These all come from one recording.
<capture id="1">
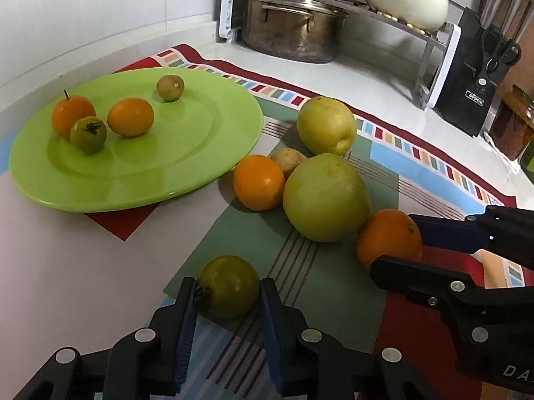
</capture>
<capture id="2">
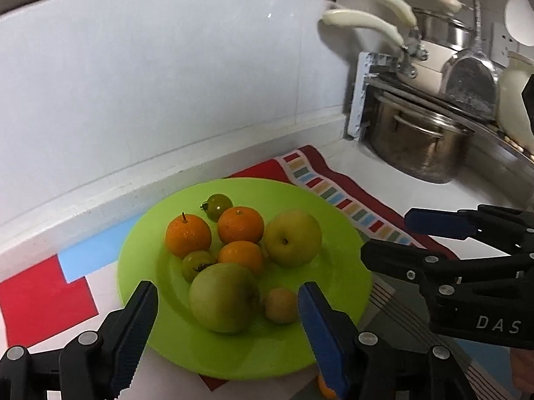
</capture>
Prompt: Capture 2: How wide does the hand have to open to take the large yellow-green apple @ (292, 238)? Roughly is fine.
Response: 2 inches

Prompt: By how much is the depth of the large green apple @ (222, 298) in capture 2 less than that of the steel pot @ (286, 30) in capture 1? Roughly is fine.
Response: 8 inches

